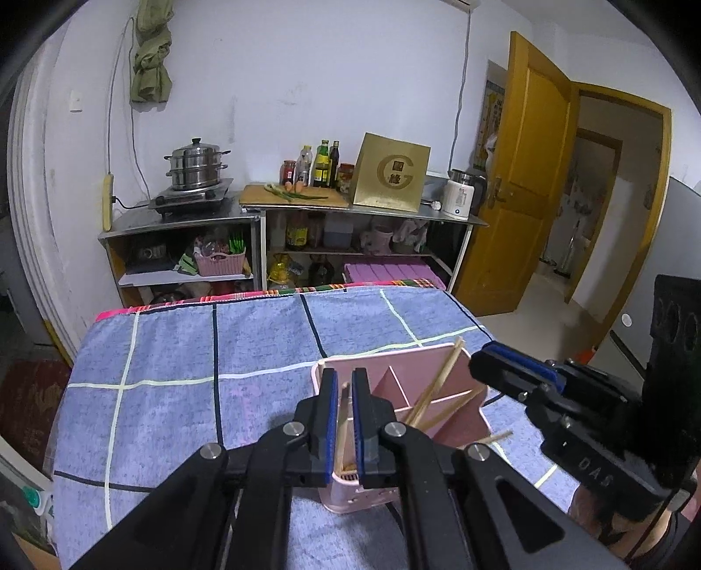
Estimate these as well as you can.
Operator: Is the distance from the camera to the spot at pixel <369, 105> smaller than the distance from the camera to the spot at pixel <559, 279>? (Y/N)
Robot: Y
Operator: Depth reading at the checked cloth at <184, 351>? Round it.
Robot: 35cm
